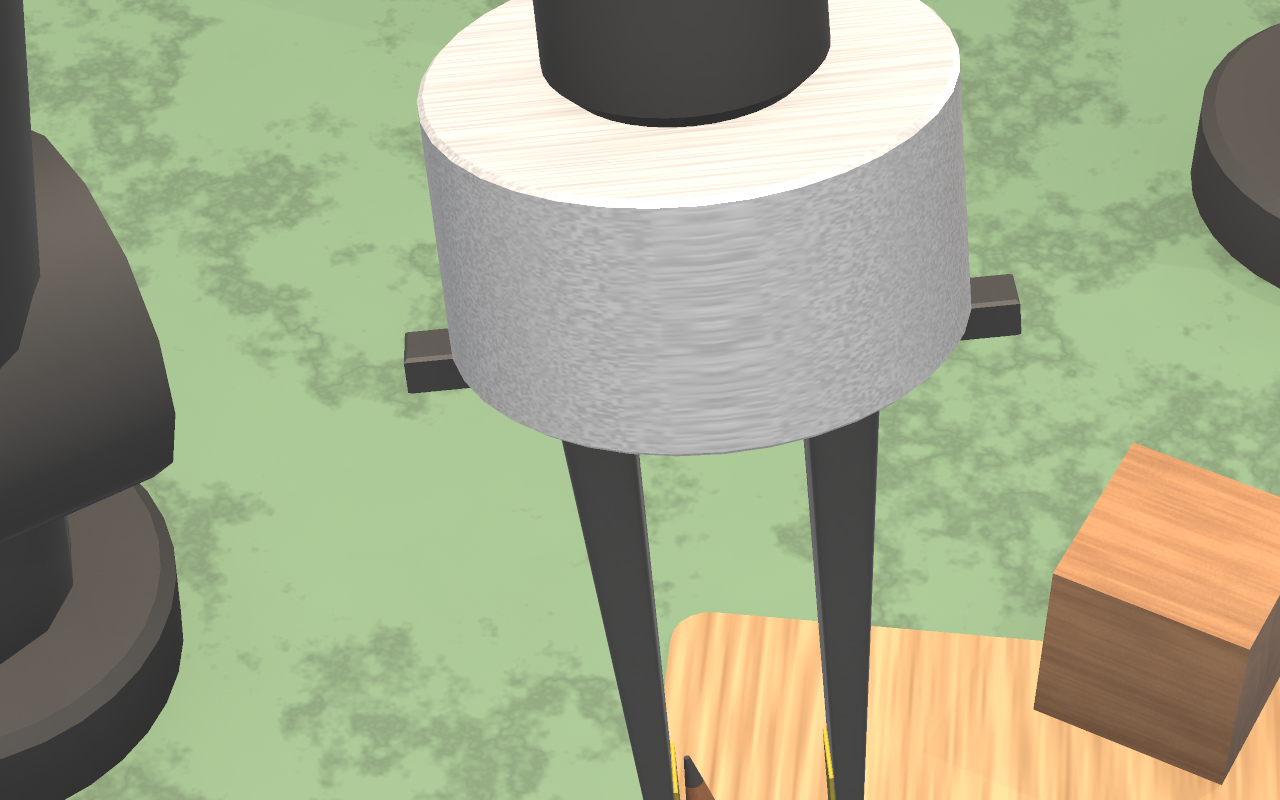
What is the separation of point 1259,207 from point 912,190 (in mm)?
660

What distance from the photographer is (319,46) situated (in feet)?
3.98

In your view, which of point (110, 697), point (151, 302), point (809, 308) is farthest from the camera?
point (151, 302)

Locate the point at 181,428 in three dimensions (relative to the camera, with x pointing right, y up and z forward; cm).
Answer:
(-14.0, -0.9, 108.3)

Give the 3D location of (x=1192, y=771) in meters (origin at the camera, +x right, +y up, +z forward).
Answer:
(0.154, -0.103, 0.989)

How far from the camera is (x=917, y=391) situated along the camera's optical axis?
109.9 centimetres

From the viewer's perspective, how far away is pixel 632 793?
985 millimetres

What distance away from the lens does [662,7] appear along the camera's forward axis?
1.531 feet

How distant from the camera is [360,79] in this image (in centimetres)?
120.2

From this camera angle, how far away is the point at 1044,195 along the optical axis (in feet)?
3.82

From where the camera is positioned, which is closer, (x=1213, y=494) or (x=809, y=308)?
(x=809, y=308)

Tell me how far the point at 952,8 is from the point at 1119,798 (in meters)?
0.35

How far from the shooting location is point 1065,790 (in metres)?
0.98

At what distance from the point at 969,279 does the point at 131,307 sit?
445 millimetres

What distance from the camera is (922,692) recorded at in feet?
3.31

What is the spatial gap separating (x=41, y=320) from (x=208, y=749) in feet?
0.50

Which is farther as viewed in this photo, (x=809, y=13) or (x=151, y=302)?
(x=151, y=302)

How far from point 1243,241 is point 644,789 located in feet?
2.04

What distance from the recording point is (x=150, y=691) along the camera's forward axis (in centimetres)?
98.6

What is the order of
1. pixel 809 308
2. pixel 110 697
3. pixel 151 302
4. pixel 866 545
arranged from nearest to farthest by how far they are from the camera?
pixel 809 308, pixel 866 545, pixel 110 697, pixel 151 302

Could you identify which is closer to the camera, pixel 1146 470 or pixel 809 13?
pixel 809 13

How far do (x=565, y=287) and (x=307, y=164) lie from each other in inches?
27.81

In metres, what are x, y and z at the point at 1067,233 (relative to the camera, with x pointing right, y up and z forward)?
(0.138, 0.054, 1.152)
